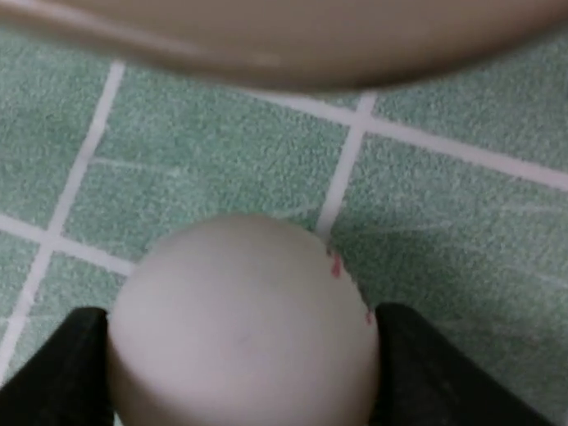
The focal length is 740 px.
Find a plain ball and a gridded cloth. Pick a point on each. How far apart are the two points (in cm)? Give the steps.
Plain ball: pixel (243, 352), depth ≈ 9.3 cm
Gridded cloth: pixel (510, 184), depth ≈ 12.3 cm
Difference in the image plane ≈ 5.0 cm
Depth difference = 12.3 − 9.3 = 3.0 cm
Distance = √(difference in the image plane² + depth difference²) = √(5.0² + 3.0²) = 5.8 cm
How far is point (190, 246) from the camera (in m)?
0.103
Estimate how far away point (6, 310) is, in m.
0.135
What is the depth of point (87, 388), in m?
0.099
